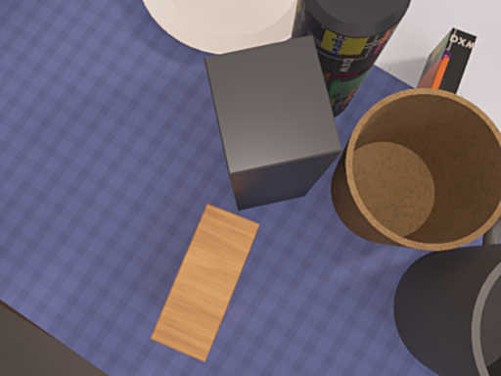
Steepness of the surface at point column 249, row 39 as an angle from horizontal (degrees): 26
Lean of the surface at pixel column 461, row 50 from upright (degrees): 90
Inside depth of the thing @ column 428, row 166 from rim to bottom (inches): 3.1
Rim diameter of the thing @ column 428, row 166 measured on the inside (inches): 3.3
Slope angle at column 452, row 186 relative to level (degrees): 85
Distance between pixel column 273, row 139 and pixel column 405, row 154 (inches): 6.7
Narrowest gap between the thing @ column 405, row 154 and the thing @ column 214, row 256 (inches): 2.1
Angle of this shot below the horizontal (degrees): 81
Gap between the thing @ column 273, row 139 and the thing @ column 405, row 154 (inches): 0.5
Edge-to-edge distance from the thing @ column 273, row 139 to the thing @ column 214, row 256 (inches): 0.3
